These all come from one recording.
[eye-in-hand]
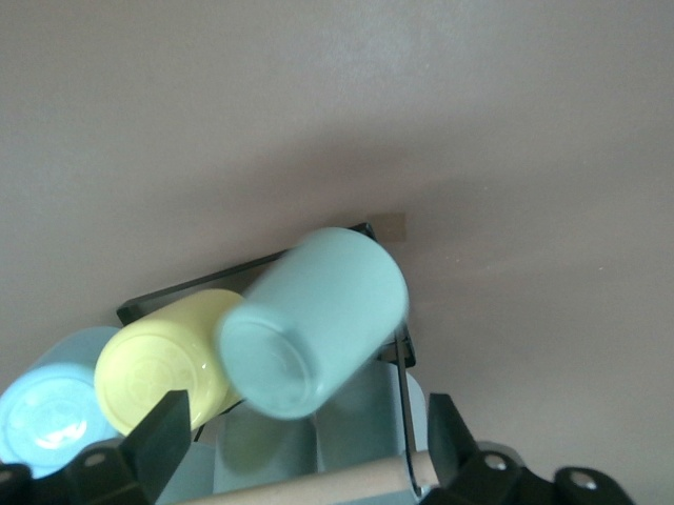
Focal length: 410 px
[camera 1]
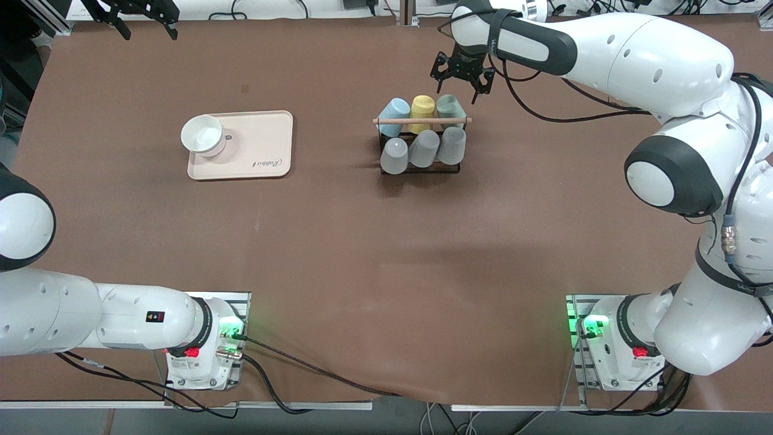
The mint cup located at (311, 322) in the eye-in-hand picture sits 18 centimeters from the camera.
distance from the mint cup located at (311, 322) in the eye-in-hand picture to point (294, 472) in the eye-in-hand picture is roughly 12 centimeters
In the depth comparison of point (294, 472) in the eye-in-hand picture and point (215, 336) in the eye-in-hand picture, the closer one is point (215, 336) in the eye-in-hand picture.
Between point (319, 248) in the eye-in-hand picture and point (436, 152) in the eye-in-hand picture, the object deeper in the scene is point (436, 152) in the eye-in-hand picture.
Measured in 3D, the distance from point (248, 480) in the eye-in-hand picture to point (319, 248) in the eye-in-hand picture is 14 centimeters.
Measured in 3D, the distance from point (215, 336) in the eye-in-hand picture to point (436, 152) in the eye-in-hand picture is 20 centimeters.
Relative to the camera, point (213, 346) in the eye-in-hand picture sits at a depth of 19 centimeters.
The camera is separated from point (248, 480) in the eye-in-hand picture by 24 centimeters.
